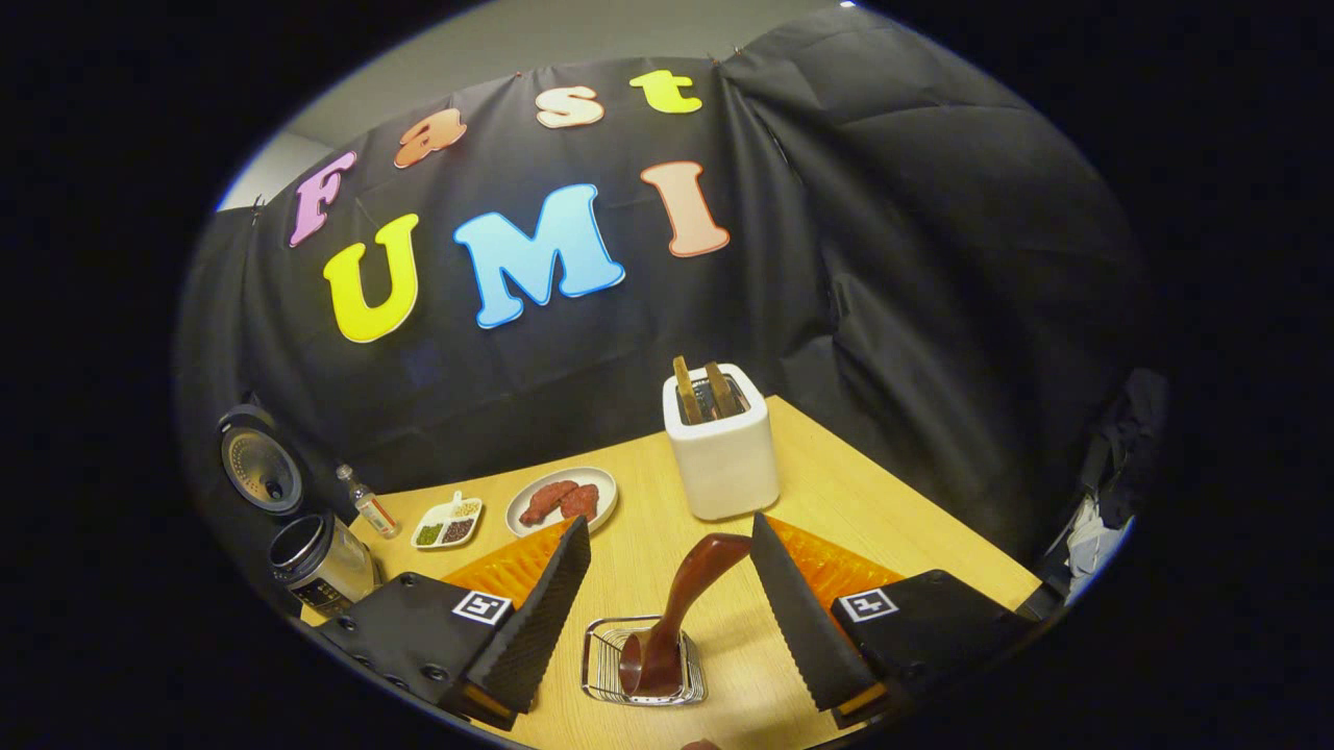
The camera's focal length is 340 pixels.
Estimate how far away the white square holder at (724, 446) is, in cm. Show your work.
Physical size: about 11.1 cm
Edge pixels: (675, 455), (769, 428)
Size in the image = sqrt((769 - 675)^2 + (455 - 428)^2) = 98 px
Distance = focal length * physical size / size in the image = 340 * 11.1 / 98 = 38.5 cm
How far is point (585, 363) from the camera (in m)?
0.77
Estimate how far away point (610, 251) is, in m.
0.73
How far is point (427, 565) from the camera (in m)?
0.37
